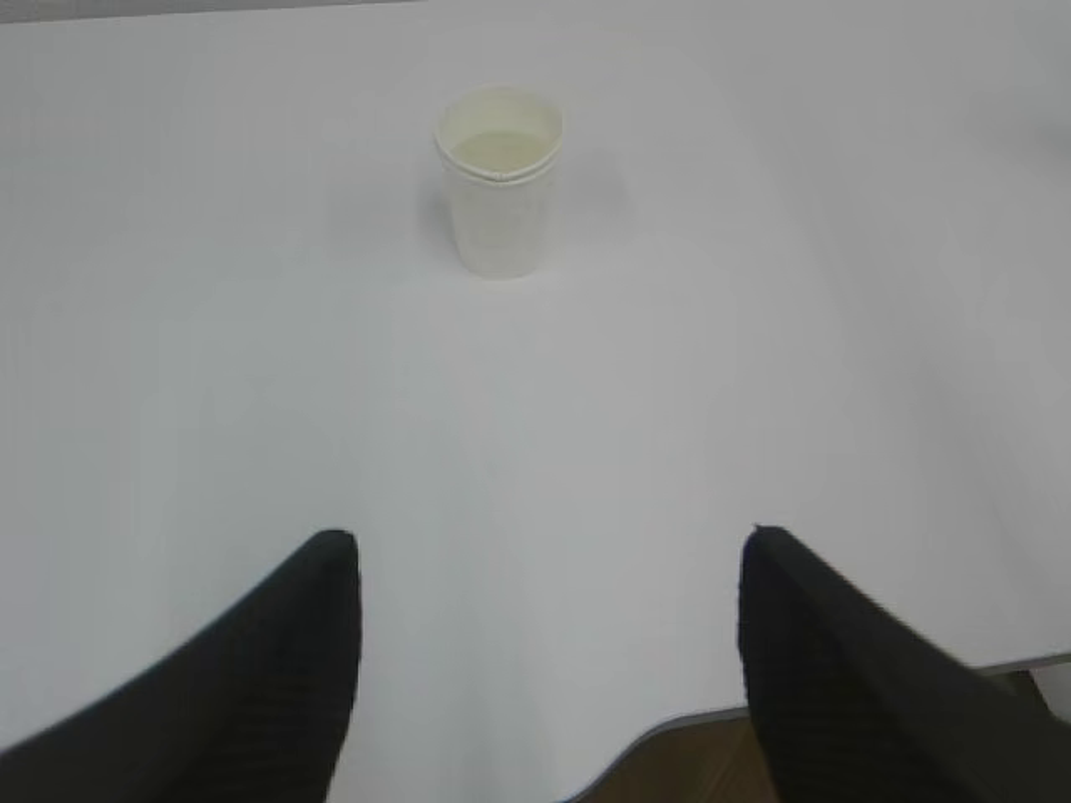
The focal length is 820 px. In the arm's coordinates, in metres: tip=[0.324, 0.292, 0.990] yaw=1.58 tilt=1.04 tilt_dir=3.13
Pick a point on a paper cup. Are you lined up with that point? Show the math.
Paper cup: at (499, 179)
Going straight down, the gripper lands: below the image
Gap right in the image ≈ -0.016 m
Gap up in the image ≈ 0.276 m
Image right, in the arm's axes = (cos(yaw), sin(yaw)) = (cos(1.58), sin(1.58)) = (-0.009, 1.000)
Image up, in the arm's axes = (-sin(yaw), cos(yaw)) = (-1.000, -0.009)
Move = gap right * image right + gap up * image up = -0.016 * (-0.009, 1.000) + 0.276 * (-1.000, -0.009) = (-0.276, -0.018) m
New position = tip + move = (0.324, 0.292) + (-0.276, -0.018) = (0.048, 0.274) m
Distance to move = sqrt((-0.276)^2 + (-0.018)^2) = 0.277 m
Lined up (within 0.02 m)? 0.277 >= 0.02, so no
